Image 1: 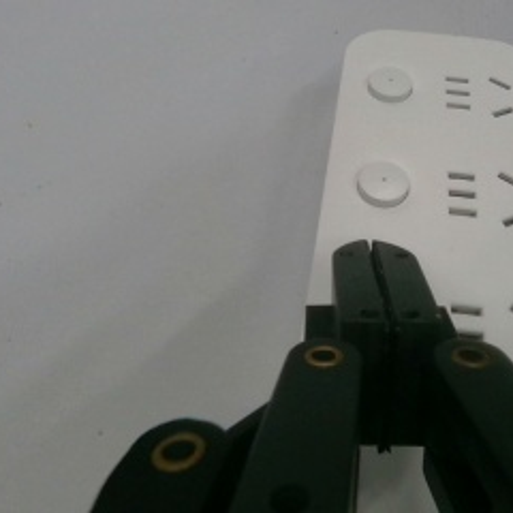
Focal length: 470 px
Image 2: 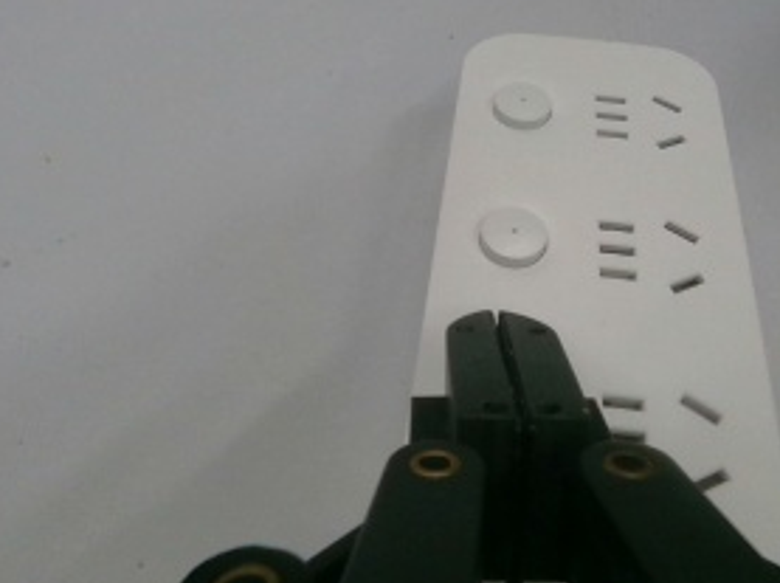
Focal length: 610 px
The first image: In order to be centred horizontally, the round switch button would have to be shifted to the left.
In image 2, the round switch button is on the right.
